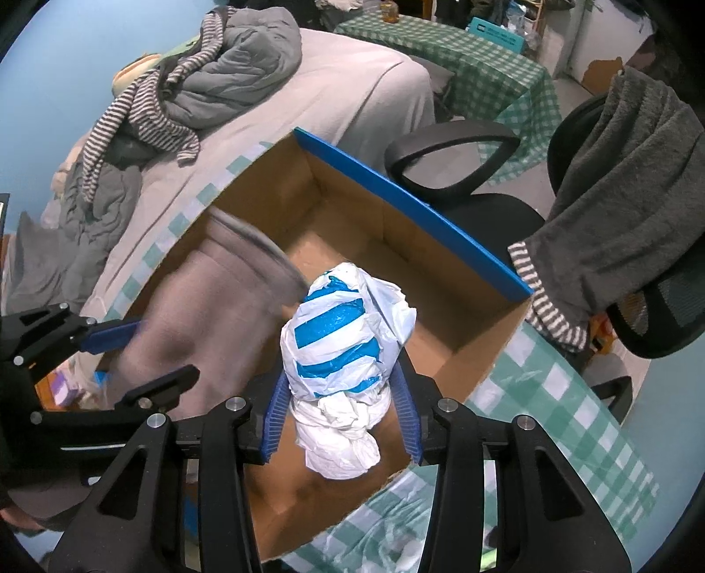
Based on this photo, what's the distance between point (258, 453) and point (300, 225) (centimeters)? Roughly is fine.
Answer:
26 cm
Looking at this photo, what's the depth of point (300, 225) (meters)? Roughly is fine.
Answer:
0.29 m
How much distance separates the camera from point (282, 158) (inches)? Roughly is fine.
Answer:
8 in
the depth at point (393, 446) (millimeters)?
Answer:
164 mm
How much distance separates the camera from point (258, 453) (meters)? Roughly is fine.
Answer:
0.06 m
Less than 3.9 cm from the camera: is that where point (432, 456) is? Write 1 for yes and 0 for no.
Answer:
0
